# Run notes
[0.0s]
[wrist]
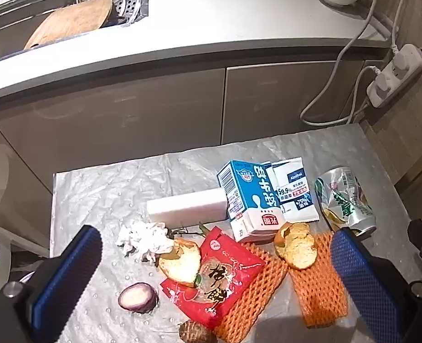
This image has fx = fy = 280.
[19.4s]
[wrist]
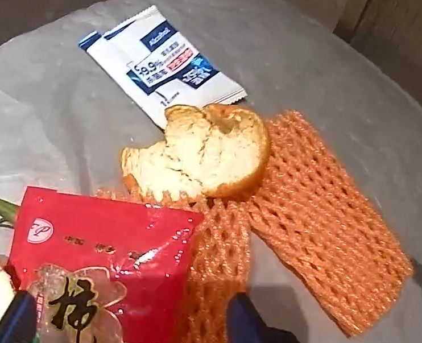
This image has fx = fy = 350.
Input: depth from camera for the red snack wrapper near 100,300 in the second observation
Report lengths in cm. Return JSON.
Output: {"answer_cm": 12.3}
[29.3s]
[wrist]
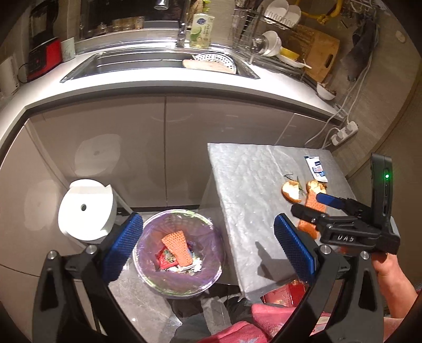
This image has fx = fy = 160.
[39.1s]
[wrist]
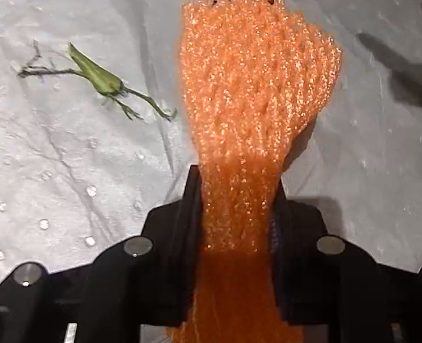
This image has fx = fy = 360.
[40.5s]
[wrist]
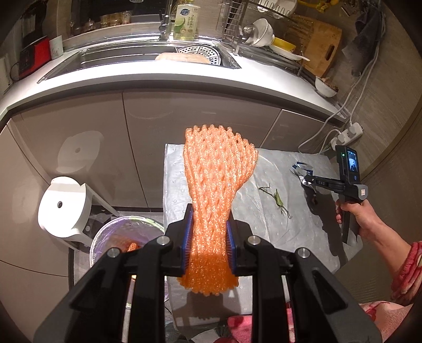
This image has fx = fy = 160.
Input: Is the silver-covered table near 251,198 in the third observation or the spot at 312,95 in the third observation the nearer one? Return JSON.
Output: {"answer": "silver-covered table near 251,198 in the third observation"}
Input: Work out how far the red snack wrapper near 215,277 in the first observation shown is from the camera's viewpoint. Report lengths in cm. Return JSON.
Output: {"answer_cm": 34.1}
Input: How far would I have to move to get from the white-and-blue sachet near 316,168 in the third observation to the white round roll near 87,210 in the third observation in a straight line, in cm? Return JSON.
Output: {"answer_cm": 90.7}
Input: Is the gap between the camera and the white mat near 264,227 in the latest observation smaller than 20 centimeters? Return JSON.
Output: {"answer": false}
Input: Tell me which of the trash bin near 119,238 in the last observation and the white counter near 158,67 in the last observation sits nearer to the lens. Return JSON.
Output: {"answer": "white counter"}
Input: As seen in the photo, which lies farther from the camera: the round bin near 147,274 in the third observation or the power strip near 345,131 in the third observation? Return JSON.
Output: {"answer": "power strip"}
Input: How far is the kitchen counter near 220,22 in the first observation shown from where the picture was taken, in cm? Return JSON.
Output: {"answer_cm": 42.6}
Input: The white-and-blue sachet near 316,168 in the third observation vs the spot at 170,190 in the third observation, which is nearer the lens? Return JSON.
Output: {"answer": "white-and-blue sachet near 316,168 in the third observation"}
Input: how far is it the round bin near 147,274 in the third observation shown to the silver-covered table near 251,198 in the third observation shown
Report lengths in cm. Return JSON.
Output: {"answer_cm": 34.9}
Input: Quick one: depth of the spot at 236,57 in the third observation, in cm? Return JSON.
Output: {"answer_cm": 65.6}
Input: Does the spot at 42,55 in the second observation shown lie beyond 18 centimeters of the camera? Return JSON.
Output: {"answer": true}
